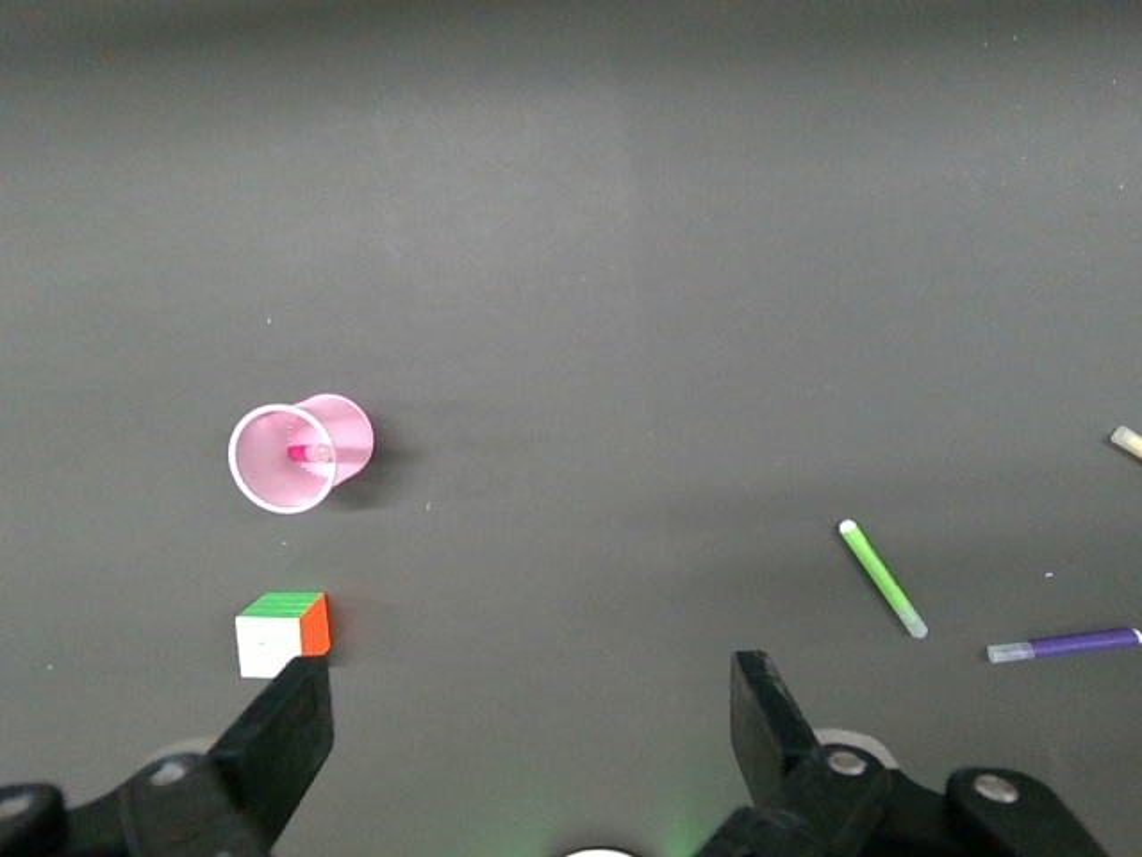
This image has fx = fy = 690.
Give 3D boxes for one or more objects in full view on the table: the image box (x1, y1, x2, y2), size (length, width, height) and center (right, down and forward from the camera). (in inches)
1. pink cup: [228, 395, 375, 514]; [3.6, 3.5, 3.8]; [-9.0, 0.7, 23.8] in

